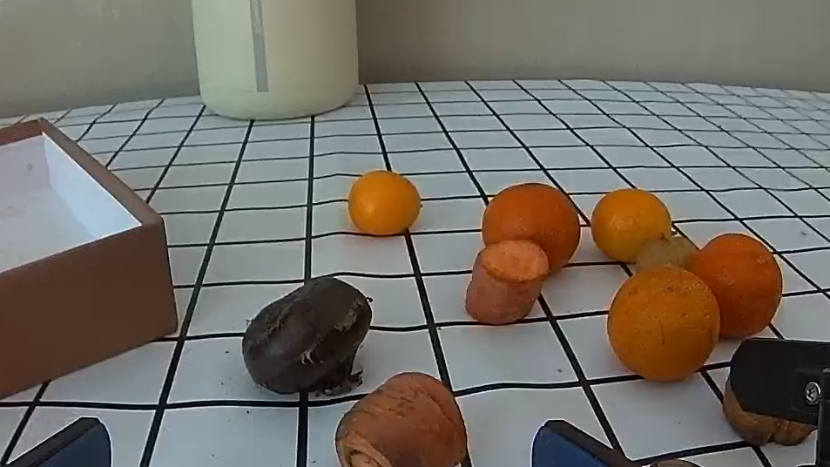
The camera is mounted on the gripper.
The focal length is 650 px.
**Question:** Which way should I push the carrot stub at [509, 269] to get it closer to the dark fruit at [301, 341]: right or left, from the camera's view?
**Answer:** left

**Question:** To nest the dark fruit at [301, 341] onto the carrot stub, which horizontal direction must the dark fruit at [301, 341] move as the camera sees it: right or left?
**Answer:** right

